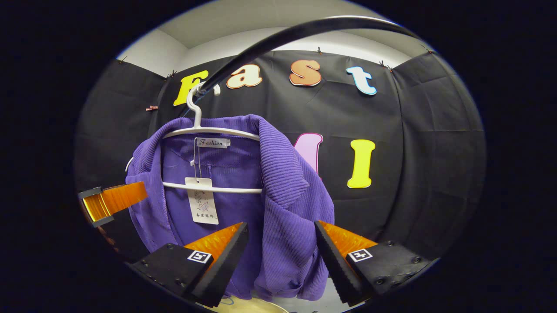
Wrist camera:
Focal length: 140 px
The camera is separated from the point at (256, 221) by 0.20 meters.
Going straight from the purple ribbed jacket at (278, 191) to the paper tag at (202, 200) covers 0.14 meters.
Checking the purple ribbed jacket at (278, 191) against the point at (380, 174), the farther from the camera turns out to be the point at (380, 174).
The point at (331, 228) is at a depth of 0.11 meters.
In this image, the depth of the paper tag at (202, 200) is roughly 0.20 meters.
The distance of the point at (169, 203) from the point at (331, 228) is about 0.26 meters.
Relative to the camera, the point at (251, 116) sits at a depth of 0.18 meters.
